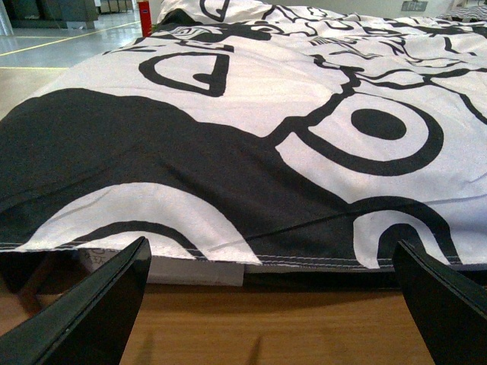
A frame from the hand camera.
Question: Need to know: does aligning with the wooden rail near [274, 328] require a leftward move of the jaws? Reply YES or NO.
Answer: NO

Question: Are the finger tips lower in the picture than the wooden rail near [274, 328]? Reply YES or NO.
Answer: NO

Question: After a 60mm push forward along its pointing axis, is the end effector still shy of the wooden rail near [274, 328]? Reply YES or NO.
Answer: YES

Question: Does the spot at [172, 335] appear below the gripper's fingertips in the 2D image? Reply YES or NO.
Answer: YES

